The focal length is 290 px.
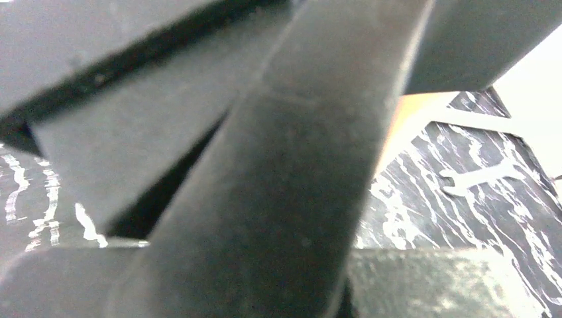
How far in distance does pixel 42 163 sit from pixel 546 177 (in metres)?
0.885

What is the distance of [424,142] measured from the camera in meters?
0.541

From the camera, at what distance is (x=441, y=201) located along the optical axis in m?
0.478

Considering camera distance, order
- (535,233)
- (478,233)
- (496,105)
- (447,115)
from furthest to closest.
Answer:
1. (496,105)
2. (447,115)
3. (535,233)
4. (478,233)

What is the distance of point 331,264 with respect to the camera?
33 mm

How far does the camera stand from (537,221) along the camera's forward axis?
525 mm

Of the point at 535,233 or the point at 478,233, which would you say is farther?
the point at 535,233

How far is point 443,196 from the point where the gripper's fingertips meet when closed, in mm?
445

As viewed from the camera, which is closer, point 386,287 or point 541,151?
point 386,287

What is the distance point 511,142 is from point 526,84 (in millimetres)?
190

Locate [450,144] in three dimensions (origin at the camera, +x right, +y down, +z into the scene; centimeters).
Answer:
(34.4, -3.3, 55.9)

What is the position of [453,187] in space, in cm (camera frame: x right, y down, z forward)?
(31.4, 4.6, 50.2)

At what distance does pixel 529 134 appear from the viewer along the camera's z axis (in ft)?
2.147

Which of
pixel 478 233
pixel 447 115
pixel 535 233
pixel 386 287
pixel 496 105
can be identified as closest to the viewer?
pixel 386 287

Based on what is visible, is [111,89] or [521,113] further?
[521,113]

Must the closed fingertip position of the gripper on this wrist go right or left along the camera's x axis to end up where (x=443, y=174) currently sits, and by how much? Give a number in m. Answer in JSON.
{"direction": "right", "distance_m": 0.304}

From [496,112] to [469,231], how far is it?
37.2cm

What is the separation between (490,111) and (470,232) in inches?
14.15

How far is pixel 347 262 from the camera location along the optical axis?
33 millimetres

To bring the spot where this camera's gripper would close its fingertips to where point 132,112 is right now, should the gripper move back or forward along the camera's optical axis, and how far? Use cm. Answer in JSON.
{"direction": "back", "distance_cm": 10.3}

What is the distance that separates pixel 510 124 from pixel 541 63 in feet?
0.534

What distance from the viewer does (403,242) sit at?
0.415 meters

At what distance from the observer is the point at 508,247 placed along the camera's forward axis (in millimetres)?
471

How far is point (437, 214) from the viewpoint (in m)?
0.460

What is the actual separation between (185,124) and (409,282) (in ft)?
0.126

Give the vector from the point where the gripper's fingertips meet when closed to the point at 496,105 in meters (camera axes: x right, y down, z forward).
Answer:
(0.538, -0.156, 0.538)

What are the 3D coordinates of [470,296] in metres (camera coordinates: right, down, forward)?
(0.021, 0.014, 0.030)
